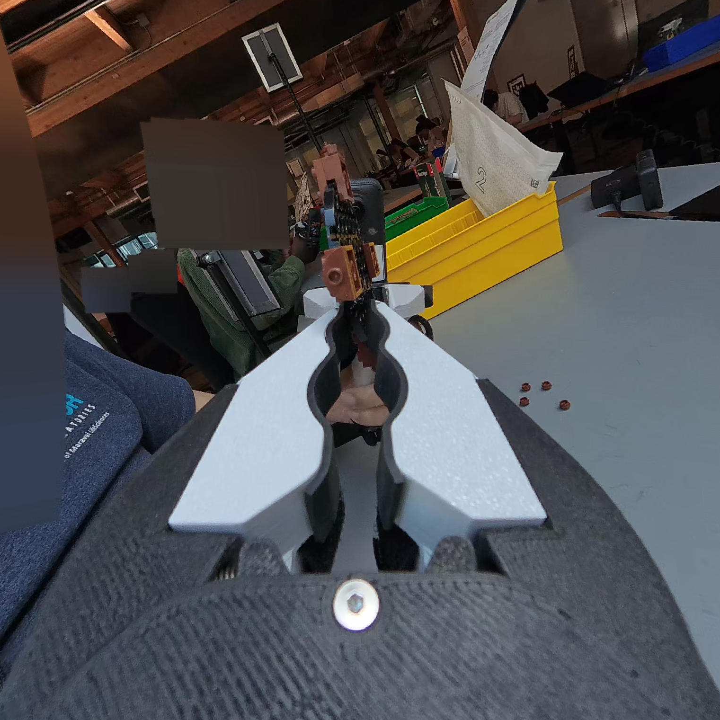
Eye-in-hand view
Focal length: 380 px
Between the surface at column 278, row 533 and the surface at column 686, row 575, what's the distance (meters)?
0.220 m.
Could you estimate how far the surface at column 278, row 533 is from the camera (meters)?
0.070 m.
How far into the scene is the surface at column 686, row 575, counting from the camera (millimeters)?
188 mm.
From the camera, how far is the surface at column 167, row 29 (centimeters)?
400.7 cm.
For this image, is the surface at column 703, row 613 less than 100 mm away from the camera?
No.
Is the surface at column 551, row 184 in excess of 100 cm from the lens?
No.
